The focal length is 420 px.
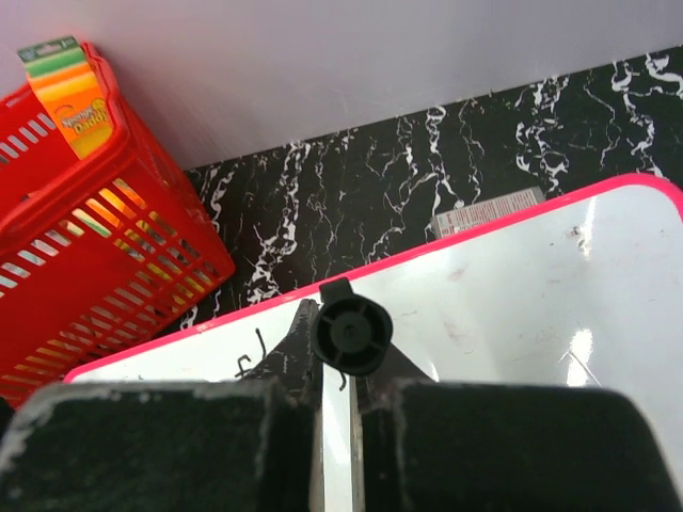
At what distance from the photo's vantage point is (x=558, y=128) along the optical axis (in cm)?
48.4

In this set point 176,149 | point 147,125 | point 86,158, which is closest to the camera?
point 86,158

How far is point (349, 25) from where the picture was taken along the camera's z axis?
494 mm

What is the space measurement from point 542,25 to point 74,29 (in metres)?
0.571

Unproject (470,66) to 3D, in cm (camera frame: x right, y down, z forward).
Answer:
(15.9, -24.8, 53.0)

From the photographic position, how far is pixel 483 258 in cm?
22.9

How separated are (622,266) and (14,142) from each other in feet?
2.318

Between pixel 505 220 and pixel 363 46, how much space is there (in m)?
0.387

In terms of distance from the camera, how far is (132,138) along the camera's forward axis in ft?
1.200

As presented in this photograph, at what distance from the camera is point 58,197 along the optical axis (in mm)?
350

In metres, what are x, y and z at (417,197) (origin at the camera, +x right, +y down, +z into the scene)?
(0.087, -0.076, 0.509)

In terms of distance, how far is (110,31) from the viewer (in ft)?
1.707

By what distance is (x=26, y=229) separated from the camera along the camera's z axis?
35.5cm

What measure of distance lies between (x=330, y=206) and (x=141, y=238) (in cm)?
23.4

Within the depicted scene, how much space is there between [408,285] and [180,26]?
0.470m

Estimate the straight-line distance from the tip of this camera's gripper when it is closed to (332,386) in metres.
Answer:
0.118

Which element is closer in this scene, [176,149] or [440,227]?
[440,227]

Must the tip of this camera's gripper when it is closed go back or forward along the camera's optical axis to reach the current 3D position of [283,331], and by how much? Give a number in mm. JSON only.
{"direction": "forward", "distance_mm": 113}

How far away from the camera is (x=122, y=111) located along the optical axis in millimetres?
401

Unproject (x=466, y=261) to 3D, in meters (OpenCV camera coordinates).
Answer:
(0.067, 0.001, 0.231)

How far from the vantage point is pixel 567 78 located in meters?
0.518

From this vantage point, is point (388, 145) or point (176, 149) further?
point (176, 149)

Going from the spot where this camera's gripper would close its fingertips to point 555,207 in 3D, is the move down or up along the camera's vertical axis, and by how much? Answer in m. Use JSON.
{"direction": "up", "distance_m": 0.047}

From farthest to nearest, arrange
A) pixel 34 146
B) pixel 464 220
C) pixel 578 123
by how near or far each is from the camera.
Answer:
pixel 34 146 → pixel 578 123 → pixel 464 220

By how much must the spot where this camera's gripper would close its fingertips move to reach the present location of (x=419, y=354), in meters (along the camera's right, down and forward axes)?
(0.044, 0.034, 0.089)

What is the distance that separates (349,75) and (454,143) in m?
0.166

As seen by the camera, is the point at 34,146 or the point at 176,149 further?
the point at 176,149
